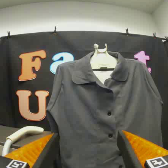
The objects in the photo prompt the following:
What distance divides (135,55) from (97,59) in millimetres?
816

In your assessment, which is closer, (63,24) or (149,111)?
(149,111)

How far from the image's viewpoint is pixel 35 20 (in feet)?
5.484

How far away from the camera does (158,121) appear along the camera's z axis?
1.242 ft

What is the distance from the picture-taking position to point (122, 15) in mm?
1899

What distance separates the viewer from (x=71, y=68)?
487mm

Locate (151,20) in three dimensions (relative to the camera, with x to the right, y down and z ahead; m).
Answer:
(1.382, -1.514, 1.975)

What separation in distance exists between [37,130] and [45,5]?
7.579 feet

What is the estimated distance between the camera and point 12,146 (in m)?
0.373

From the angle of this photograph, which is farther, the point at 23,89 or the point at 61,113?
the point at 23,89

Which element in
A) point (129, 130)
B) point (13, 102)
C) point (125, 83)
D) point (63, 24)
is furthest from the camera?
point (63, 24)

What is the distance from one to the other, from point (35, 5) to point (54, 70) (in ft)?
5.887

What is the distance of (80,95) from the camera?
44.1 cm

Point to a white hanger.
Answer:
(101, 57)

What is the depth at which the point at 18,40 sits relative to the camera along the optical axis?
1.153m

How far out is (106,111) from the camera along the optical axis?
0.418 metres

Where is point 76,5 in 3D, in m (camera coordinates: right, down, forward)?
(-0.155, -1.621, 1.834)

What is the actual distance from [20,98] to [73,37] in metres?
0.869
